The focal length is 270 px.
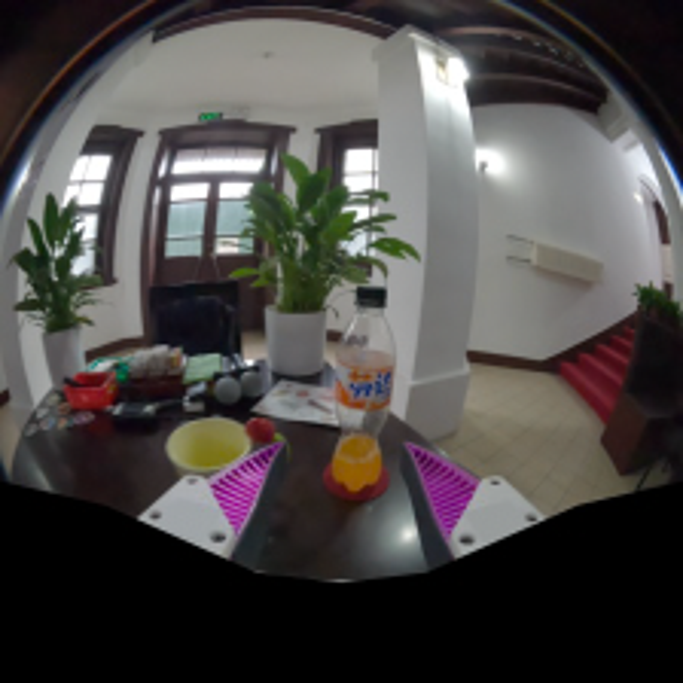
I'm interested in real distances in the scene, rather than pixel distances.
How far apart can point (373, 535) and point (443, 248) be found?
4.329 ft

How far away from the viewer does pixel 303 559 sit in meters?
0.198

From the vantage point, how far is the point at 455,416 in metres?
1.520

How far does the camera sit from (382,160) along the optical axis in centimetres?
133.2

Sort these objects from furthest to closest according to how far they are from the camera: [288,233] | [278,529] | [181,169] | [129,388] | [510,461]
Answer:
1. [181,169]
2. [510,461]
3. [288,233]
4. [129,388]
5. [278,529]

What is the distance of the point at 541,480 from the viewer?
989mm

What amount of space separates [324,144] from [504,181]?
249.7cm

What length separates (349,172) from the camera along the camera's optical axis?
10.616 feet

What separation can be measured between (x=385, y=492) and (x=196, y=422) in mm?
251

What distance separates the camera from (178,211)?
2.855 metres

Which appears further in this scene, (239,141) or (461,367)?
(239,141)

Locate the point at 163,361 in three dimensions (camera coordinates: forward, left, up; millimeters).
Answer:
(504, 410, -49)

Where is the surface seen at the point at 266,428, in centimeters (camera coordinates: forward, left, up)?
(26.4, 8.1, -9.4)

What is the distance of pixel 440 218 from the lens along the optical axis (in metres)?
1.203

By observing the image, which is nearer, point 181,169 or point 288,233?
point 288,233

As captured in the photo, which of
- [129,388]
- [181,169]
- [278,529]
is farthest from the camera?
[181,169]

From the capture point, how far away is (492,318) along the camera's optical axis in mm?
2831

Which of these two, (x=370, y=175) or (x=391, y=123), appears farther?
(x=370, y=175)

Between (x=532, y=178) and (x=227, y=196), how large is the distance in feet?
13.515

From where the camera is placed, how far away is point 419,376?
1.367 meters

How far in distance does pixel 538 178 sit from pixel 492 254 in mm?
1328

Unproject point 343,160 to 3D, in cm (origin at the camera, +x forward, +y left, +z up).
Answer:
(321.3, 0.3, 260.1)

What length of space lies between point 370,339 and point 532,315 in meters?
3.229
